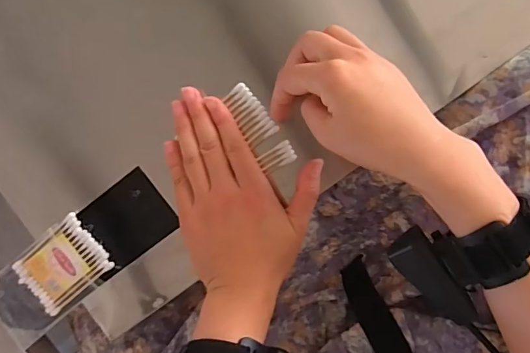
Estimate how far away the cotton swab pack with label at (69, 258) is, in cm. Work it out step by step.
Edge pixels: (33, 295), (96, 240)
Real size ≈ 7.1 cm
Size in the image = sqrt((96 - 33)^2 + (295 - 240)^2) = 84 px
Focal length ≈ 430 px
Depth = focal length * real size / size in the image = 430 * 7.1 / 84 = 36.3 cm
